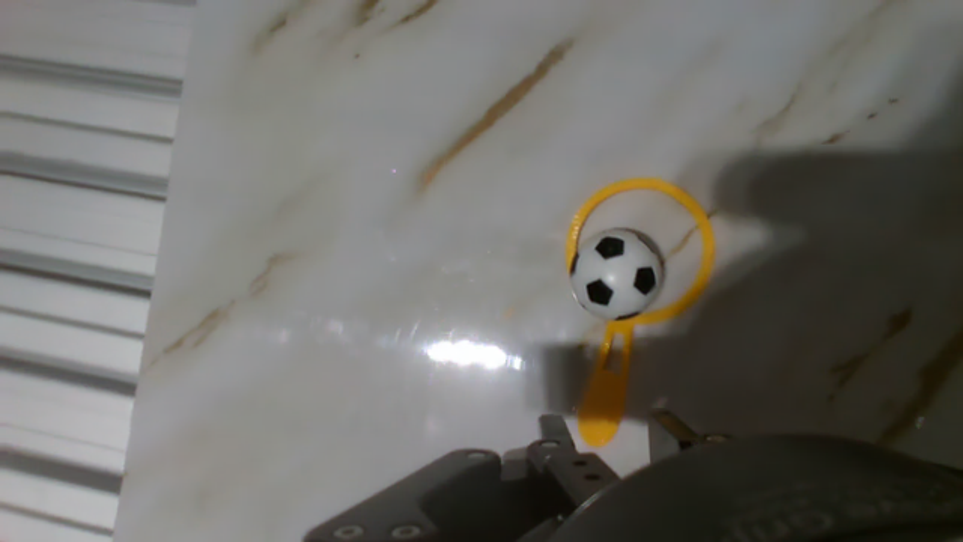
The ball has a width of 3.4 centimeters.
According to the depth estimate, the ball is 25.2 centimeters from the camera.
